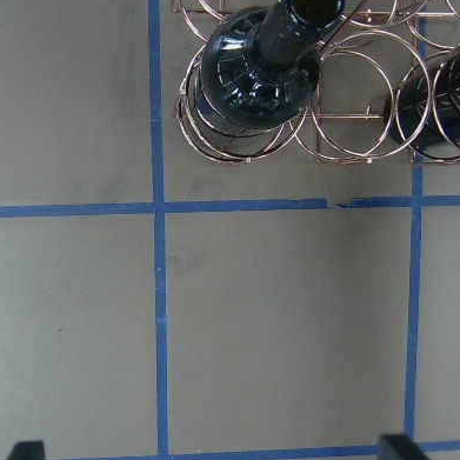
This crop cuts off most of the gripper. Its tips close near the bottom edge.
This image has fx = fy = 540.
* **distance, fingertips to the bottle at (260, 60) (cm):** 20.6
